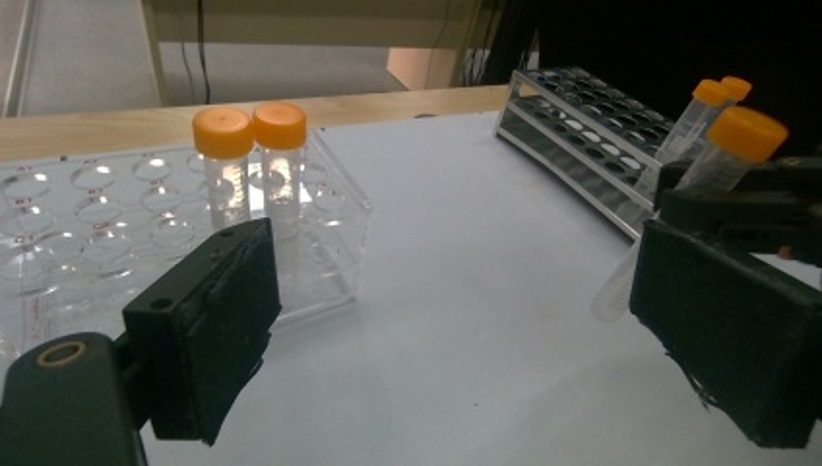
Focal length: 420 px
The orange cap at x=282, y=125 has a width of 1.9 cm.
